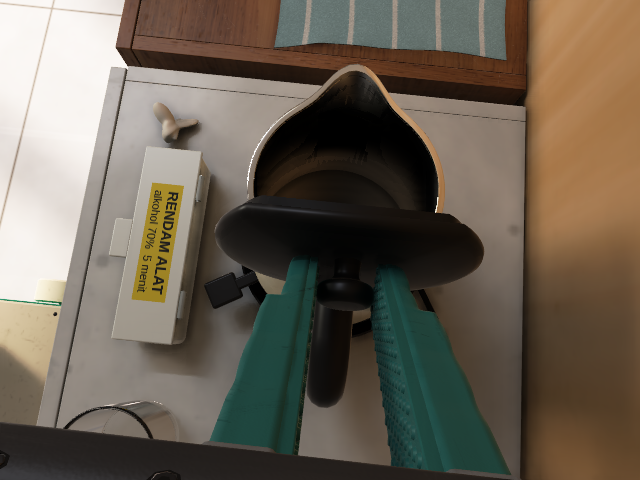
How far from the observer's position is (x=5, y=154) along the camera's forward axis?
1.372 m

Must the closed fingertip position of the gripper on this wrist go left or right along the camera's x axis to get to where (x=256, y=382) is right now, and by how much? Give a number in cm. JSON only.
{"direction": "left", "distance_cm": 2.5}

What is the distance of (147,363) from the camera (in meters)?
0.476

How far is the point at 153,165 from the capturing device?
0.465 metres

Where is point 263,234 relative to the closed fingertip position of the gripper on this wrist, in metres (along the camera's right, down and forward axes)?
(-0.033, -0.022, -0.016)

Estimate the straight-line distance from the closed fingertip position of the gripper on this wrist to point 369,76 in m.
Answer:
0.161

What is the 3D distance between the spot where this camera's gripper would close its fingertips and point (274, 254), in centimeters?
3.3

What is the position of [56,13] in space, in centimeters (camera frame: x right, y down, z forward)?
(-78.7, -67.6, 146.6)

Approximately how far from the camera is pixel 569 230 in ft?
1.386

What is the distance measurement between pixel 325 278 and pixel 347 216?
0.059 m

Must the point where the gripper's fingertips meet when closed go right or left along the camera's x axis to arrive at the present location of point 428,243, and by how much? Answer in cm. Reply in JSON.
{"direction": "right", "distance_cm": 3.1}

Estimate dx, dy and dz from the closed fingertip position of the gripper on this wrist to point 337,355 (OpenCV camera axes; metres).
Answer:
(-0.001, 0.046, 0.073)

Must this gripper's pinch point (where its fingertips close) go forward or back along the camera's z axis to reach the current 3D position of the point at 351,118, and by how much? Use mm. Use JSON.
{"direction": "forward", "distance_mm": 145}

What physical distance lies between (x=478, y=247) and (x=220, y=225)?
0.103 m

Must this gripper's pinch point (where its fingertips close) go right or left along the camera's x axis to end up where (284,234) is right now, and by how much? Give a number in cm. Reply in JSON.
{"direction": "left", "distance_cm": 2.4}

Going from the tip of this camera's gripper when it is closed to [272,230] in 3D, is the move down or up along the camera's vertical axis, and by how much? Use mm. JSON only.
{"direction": "up", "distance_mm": 23}

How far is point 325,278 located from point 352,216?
2.32 inches

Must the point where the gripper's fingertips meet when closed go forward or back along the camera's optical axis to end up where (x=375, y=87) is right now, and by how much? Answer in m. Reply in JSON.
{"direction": "forward", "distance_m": 0.105}

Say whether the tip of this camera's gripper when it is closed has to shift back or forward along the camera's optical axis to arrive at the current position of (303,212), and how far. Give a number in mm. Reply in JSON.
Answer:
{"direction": "back", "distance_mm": 26}

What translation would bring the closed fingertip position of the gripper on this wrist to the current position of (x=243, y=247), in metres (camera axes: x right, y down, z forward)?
(-0.043, -0.016, 0.002)
